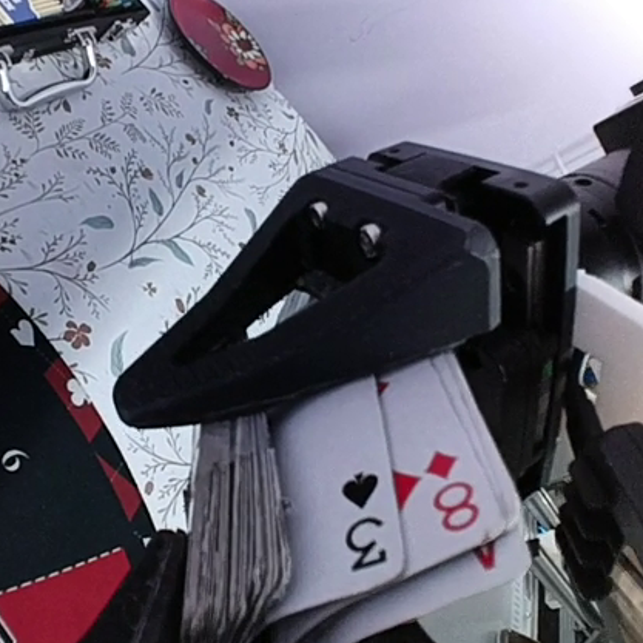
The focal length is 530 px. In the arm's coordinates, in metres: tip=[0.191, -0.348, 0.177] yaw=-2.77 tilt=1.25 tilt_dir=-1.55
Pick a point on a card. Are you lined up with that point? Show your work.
Card: pixel (330, 440)
Where the gripper would land, going straight down: (257, 552)
Offset right in the image ≈ -0.006 m (as if seen from straight overhead; perspective puts the point's pixel right of the landing spot)
Offset up in the image ≈ 0.016 m
Image right, in the arm's axes = (cos(yaw), sin(yaw)) = (cos(-2.77), sin(-2.77)) = (-0.932, -0.363)
Image up, in the arm's axes = (-sin(yaw), cos(yaw)) = (0.363, -0.932)
Move = offset right × image right + offset up × image up = -0.006 × (-0.932, -0.363) + 0.016 × (0.363, -0.932) = (0.011, -0.013) m
New position = tip + move = (0.191, -0.348) + (0.011, -0.013) = (0.202, -0.361) m
Distance to move = √(0.011² + (-0.013)²) = 0.017 m
Lined up (within 0.02 m)? 0.017 < 0.02, so yes
